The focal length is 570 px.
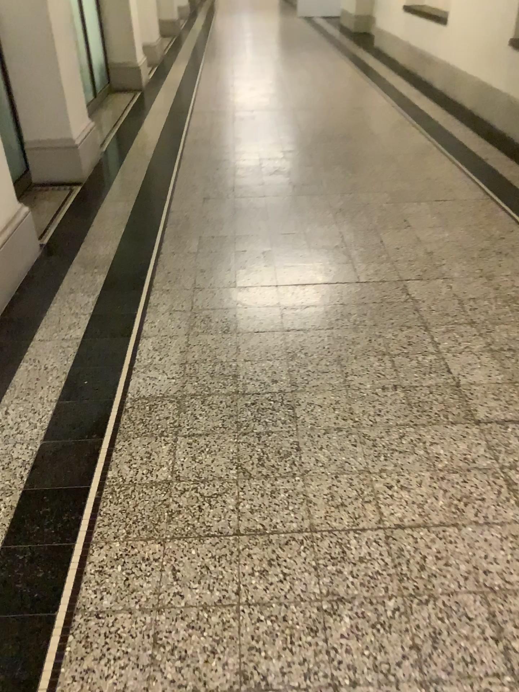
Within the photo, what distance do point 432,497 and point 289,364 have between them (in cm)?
75

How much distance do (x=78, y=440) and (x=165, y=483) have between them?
1.16 feet

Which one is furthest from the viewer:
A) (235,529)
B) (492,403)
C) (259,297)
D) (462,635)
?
(259,297)

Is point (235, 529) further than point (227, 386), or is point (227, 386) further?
point (227, 386)

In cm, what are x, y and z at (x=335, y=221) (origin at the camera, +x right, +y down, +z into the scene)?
(44, -67, 330)

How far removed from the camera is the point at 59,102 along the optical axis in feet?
12.4

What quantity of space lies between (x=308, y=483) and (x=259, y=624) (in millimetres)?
454

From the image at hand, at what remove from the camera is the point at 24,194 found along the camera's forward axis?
3115 millimetres

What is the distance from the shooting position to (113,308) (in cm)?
253

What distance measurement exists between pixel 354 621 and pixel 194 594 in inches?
15.3

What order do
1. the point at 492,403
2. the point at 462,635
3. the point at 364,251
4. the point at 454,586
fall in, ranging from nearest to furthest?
the point at 462,635, the point at 454,586, the point at 492,403, the point at 364,251

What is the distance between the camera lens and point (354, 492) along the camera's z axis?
1.67 m

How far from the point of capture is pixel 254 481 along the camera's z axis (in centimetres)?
172

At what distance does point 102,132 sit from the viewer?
495cm

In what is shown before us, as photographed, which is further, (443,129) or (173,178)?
(443,129)

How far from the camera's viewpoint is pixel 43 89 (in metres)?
3.72

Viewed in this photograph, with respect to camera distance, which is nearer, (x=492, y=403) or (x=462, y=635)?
(x=462, y=635)

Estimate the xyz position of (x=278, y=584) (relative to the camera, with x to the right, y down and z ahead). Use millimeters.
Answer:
(50, 612, 1427)

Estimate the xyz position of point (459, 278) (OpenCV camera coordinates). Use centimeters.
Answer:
(96, -29, 273)

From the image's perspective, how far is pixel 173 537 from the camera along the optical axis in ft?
5.07

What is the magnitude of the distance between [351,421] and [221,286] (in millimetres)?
1047

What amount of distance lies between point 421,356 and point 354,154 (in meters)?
2.60

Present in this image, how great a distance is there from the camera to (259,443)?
185cm
